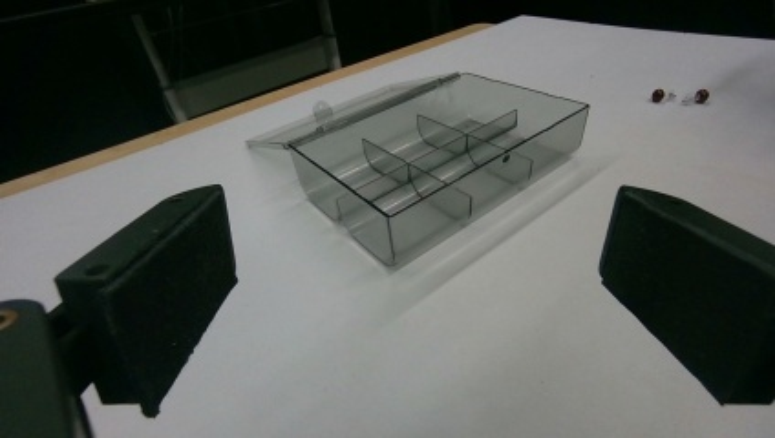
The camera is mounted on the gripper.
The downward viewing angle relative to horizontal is 37 degrees.
